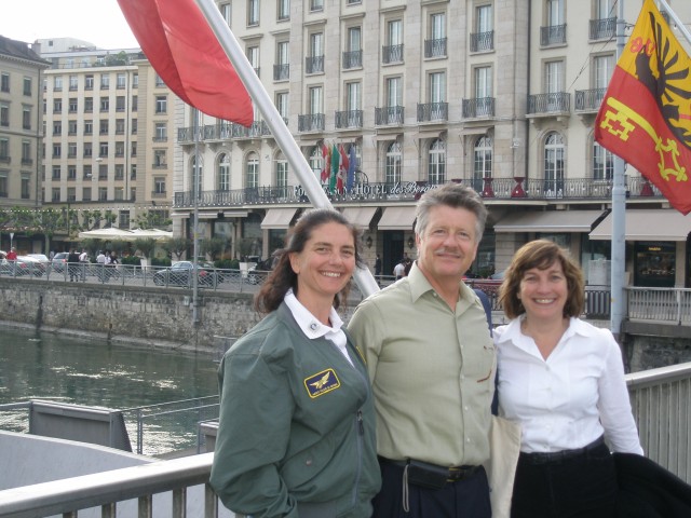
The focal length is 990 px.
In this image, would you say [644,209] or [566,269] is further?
[644,209]

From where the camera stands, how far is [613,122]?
930 cm

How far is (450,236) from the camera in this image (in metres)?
3.65

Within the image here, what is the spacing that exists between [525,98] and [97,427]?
31884mm

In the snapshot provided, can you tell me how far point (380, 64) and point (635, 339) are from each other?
23970mm

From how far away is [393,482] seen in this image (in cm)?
346

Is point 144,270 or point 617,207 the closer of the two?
point 617,207

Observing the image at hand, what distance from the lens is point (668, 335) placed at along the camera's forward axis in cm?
2381

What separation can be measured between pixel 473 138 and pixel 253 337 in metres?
39.7

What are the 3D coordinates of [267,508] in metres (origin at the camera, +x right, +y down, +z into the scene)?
(-0.23, 0.73, 2.88)

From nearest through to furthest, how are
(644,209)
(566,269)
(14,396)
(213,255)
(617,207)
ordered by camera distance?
(566,269)
(617,207)
(14,396)
(644,209)
(213,255)

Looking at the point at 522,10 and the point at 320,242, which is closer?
the point at 320,242

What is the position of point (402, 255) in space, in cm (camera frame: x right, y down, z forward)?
(254, -17, 4434)

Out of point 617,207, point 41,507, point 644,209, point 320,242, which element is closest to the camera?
point 41,507

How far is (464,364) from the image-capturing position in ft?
11.5

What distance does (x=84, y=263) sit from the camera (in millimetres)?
45906

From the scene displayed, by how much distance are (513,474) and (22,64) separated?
82028mm

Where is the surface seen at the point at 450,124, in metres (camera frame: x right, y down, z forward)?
(4.51, -5.76, 42.50)

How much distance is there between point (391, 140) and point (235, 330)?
1233cm

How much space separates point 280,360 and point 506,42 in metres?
39.4

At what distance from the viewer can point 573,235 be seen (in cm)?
3894

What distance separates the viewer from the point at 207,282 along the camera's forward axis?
130 feet

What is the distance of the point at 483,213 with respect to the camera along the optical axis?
3779mm
